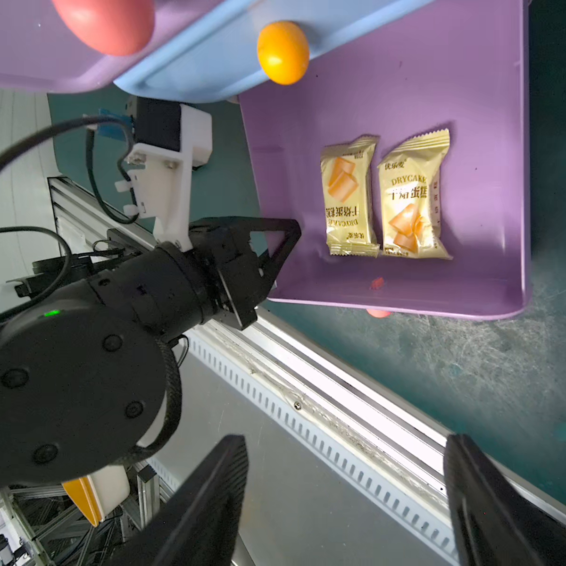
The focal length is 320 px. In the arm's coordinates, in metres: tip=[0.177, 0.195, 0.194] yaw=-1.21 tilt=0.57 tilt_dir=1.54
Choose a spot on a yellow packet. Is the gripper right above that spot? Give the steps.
Yellow packet: at (411, 166)
Spot straight below the gripper: (457, 294)
Error right in the picture ~ -0.038 m
Error up in the picture ~ 0.089 m
Picture right, in the arm's axes = (cos(yaw), sin(yaw)) = (cos(-1.21), sin(-1.21)) = (0.353, -0.936)
Picture up, in the arm's axes = (-sin(yaw), cos(yaw)) = (0.936, 0.353)
Move = error right * picture right + error up * picture up = -0.038 * (0.353, -0.936) + 0.089 * (0.936, 0.353) = (0.070, 0.067) m
Target = tip + move = (0.177, 0.195) + (0.070, 0.067) = (0.247, 0.262) m
Distance to move = sqrt(0.070**2 + 0.067**2) = 0.097 m
Lined up (within 0.02 m)? 0.097 >= 0.02, so no
